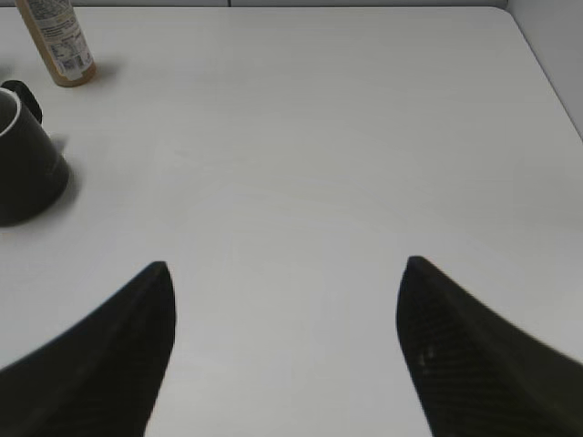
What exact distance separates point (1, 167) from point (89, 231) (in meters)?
0.084

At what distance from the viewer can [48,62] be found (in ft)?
1.637

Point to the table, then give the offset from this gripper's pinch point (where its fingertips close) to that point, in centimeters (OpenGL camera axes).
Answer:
(319, 137), offset (2.8, 9.3, -34.2)

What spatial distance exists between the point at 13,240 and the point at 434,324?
39.7cm

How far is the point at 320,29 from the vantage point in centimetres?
58.9

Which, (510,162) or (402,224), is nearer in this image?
(402,224)

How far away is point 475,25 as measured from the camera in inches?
23.16

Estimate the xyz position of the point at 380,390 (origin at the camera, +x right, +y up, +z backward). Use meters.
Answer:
(0.059, -0.129, -0.307)

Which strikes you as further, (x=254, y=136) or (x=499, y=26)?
(x=499, y=26)

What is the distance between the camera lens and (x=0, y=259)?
37.5cm

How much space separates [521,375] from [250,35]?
577mm

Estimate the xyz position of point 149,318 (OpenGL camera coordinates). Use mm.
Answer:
(-32, -26, -100)

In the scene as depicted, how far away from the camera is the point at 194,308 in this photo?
346mm

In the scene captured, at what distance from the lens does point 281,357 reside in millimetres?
322

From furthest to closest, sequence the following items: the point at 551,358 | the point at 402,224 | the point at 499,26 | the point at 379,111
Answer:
1. the point at 499,26
2. the point at 379,111
3. the point at 402,224
4. the point at 551,358

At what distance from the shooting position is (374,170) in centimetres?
43.3

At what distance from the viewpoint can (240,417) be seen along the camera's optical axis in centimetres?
29.8

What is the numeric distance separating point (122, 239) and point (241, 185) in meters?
0.116
